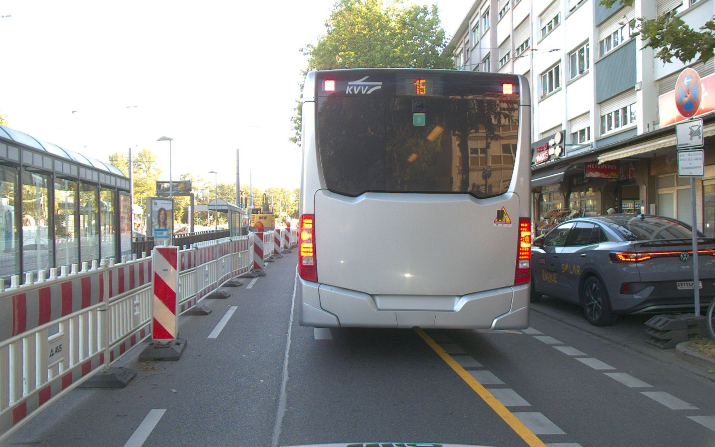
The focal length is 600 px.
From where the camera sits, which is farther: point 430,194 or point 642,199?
point 642,199

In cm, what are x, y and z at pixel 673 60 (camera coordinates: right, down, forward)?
(378, -184, 731)

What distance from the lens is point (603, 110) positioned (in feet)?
74.4

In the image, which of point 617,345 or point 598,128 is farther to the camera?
point 598,128

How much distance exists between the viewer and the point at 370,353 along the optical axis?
6196 millimetres

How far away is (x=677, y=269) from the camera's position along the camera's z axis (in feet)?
27.1

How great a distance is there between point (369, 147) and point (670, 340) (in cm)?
451

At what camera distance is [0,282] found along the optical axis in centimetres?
369

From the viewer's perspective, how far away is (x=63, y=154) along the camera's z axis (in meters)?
12.2

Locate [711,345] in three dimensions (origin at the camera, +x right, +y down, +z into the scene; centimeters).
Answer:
(405, 139, 699)

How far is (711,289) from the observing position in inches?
328

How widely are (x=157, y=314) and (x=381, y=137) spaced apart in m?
3.20

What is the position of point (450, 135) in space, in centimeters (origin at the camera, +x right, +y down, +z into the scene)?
(92, -84, 633)

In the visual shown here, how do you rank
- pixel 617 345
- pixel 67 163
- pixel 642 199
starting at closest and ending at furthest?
pixel 617 345 < pixel 67 163 < pixel 642 199

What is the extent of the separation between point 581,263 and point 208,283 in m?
6.51

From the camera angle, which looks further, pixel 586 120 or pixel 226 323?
pixel 586 120

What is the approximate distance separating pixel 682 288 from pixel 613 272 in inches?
35.1

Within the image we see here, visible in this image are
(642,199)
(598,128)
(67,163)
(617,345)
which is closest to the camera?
(617,345)

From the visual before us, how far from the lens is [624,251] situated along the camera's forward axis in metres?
8.45

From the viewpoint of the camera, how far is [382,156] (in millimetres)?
6298

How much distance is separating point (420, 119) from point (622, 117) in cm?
1749

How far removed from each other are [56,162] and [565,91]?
21679 millimetres

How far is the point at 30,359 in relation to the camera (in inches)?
159
